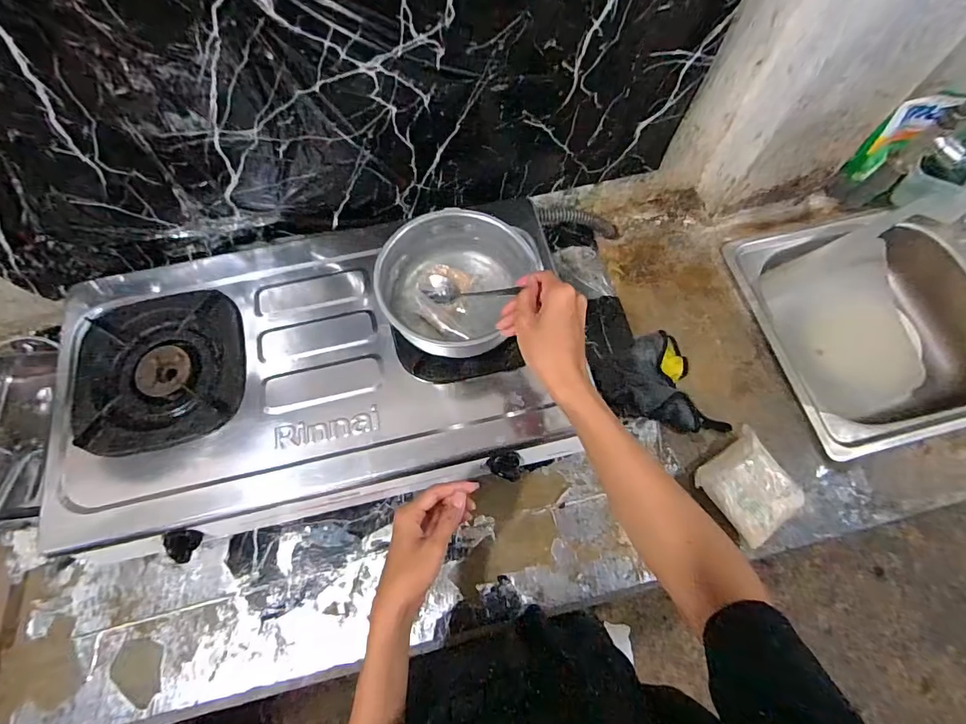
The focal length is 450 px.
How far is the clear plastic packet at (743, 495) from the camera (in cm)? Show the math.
Endpoints: (719, 452), (782, 525)
True span ≈ 13.3 cm
Span in the image = √((782 − 719)² + (525 − 452)²) = 96 px
Distance = focal length × true span / span in the image = 450 × 13.3 / 96 = 62.3 cm
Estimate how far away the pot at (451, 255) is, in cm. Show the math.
Endpoints: (373, 267), (544, 267)
True span ≈ 22.2 cm
Span in the image = 544 − 373 = 171 px
Distance = focal length × true span / span in the image = 450 × 22.2 / 171 = 58.4 cm
